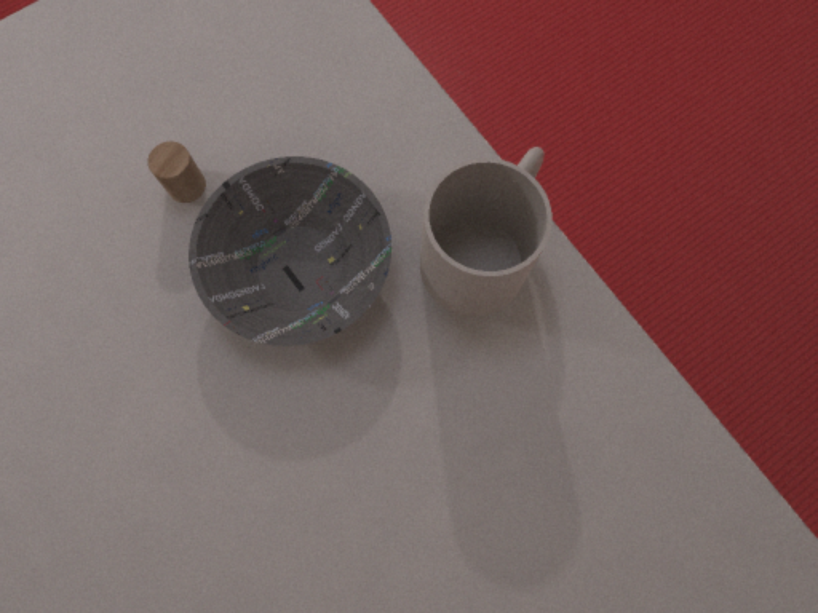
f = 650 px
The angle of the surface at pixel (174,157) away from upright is 90°.
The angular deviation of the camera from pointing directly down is 16°.
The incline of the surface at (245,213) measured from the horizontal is 45°.
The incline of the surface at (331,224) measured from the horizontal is 44°.
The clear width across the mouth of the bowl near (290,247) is 12.6 cm.
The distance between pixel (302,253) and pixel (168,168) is 10.8 cm.
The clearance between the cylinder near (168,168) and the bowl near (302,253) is 2.5 cm.
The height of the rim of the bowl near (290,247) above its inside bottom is 3.4 cm.
